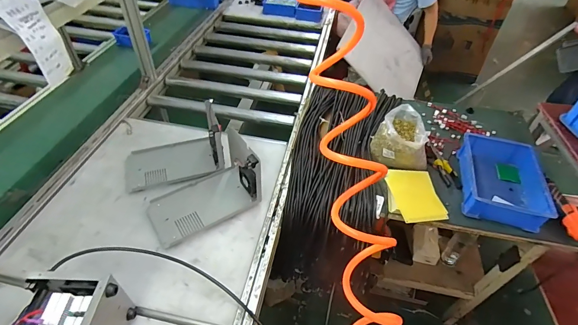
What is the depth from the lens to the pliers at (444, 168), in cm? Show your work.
Edge pixels: (427, 142), (460, 189)
Physical size across the view ≈ 18.9 cm
Apparent size = sqrt((460 - 427)^2 + (189 - 142)^2) = 57 px
Focal length ≈ 320 px
Depth = focal length * physical size / apparent size = 320 * 18.9 / 57 = 106.1 cm
